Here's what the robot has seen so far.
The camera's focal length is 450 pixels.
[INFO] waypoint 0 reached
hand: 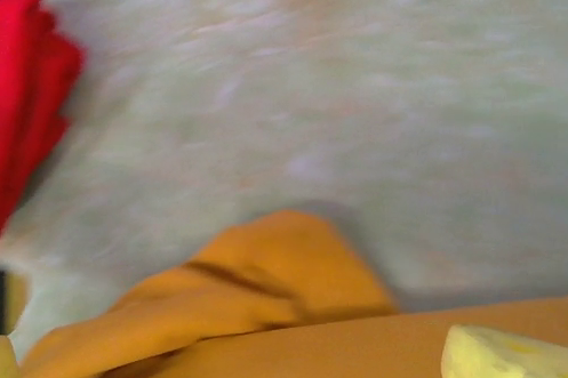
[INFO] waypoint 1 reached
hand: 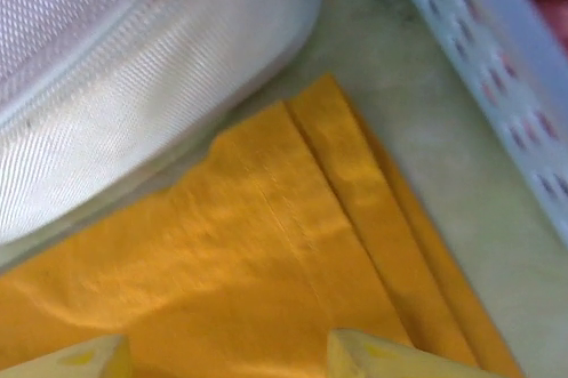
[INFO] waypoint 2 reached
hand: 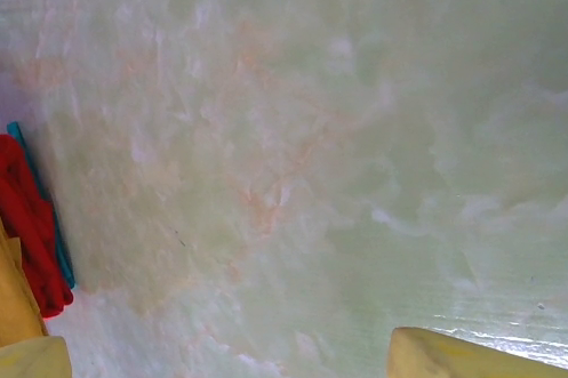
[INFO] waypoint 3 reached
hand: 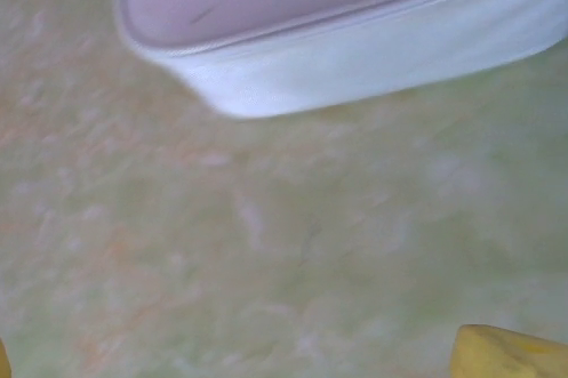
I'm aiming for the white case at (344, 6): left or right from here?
Right

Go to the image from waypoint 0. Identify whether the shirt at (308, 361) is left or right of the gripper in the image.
Right

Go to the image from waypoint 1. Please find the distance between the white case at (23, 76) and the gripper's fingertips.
0.075 metres

